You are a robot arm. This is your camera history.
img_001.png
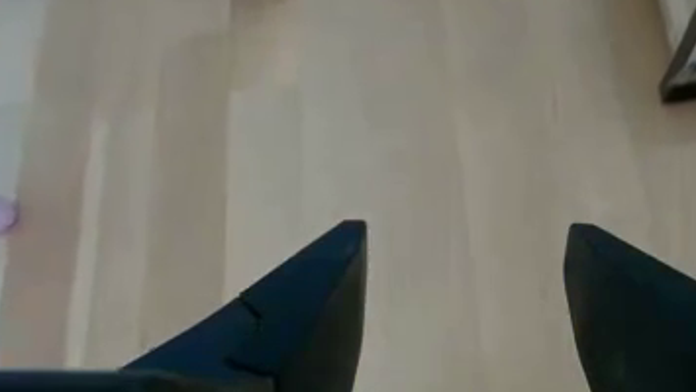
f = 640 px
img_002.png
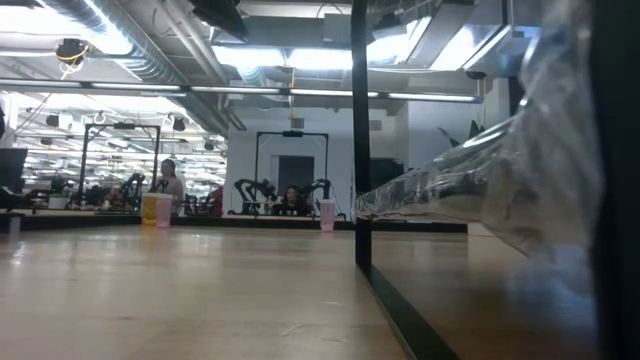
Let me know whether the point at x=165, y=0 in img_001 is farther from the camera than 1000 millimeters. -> nope
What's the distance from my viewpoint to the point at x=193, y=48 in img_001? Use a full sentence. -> The point at x=193, y=48 in img_001 lies at roughly 428 millimeters from the camera.
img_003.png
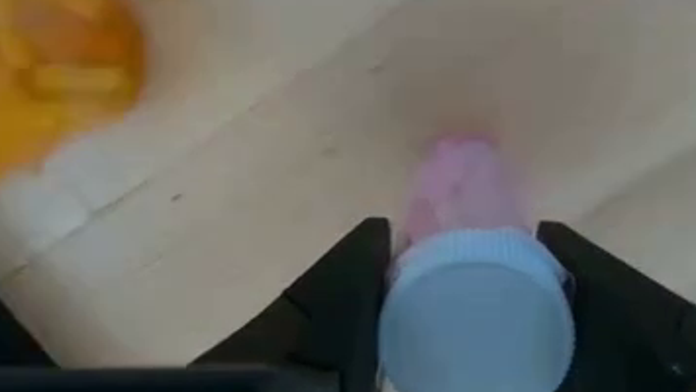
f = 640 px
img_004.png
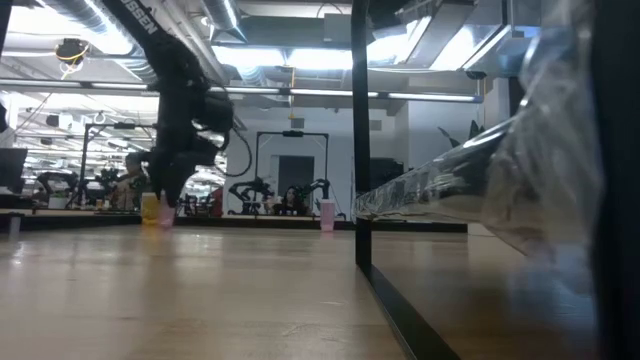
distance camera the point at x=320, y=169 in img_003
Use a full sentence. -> The point at x=320, y=169 in img_003 has a depth from the camera of 151 millimeters.
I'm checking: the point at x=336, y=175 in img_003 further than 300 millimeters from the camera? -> nope
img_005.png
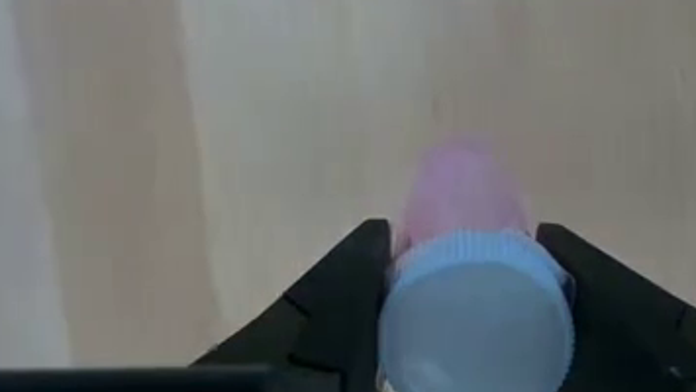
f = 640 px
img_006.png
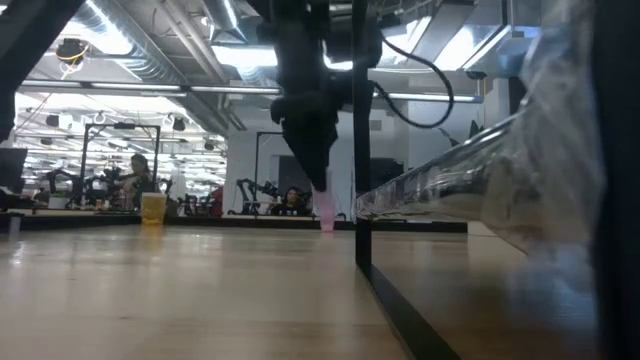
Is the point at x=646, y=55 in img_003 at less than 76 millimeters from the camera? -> nope
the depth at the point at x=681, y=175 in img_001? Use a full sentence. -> The z-distance from the camera to the point at x=681, y=175 in img_001 is 326 millimeters.
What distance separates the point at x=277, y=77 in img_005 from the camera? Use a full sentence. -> From where the picture was taken, the point at x=277, y=77 in img_005 is about 175 millimeters away.
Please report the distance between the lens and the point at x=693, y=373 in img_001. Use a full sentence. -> The distance from the camera to the point at x=693, y=373 in img_001 is 65 millimeters.
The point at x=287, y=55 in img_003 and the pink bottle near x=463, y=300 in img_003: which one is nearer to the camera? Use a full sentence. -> Between the point at x=287, y=55 in img_003 and the pink bottle near x=463, y=300 in img_003, the one that comes first in depth is the pink bottle near x=463, y=300 in img_003.
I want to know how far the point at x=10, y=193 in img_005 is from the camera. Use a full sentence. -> Looking through the camera, the point at x=10, y=193 in img_005 is about 199 millimeters away.
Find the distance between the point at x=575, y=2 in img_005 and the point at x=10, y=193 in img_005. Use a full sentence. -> A straight line from the point at x=575, y=2 in img_005 to the point at x=10, y=193 in img_005 would be 171 millimeters long.
